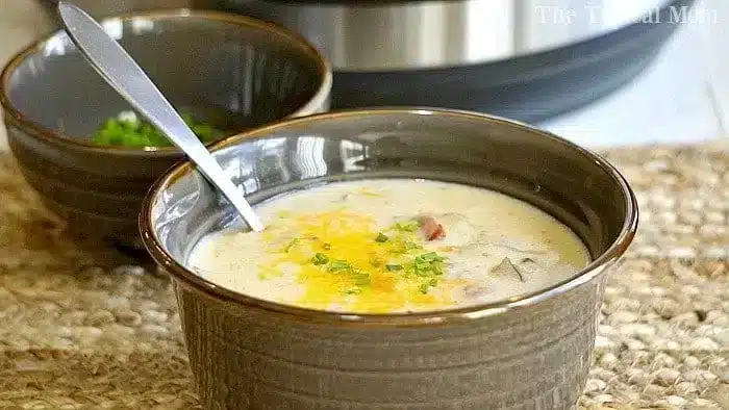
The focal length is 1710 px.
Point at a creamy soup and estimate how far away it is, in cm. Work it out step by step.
Position in the image: (392, 248)
Endpoints: (192, 254), (582, 245)
Size in pixels = √((582 - 192)² + (254 - 245)²) = 390 px
Real size ≈ 11.9 cm
Distance = focal length × real size / size in pixels = 1710 × 11.9 / 390 = 52.2 cm
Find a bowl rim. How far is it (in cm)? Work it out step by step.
Position in the image: (385, 319)
Endpoints: (144, 236), (635, 232)
Size in pixels = √((635 - 144)² + (236 - 232)²) = 491 px
Real size ≈ 13.3 cm
Distance = focal length × real size / size in pixels = 1710 × 13.3 / 491 = 46.3 cm
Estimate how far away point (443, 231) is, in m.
0.53
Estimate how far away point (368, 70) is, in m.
0.68
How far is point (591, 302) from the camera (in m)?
0.47
